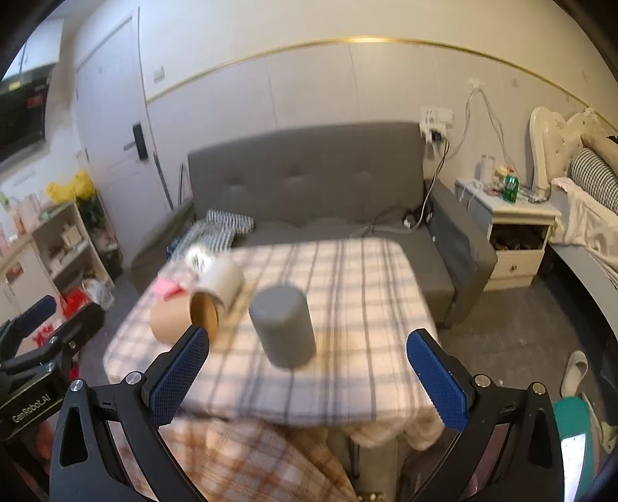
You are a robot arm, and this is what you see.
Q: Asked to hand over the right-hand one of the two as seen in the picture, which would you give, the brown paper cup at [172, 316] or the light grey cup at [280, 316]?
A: the light grey cup
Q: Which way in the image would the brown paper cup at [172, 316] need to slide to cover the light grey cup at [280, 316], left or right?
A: right
